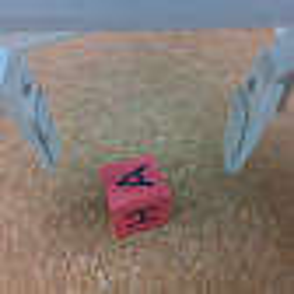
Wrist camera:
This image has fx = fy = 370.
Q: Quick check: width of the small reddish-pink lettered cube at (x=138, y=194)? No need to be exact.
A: 3cm
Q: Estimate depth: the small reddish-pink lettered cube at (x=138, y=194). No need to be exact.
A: 21cm
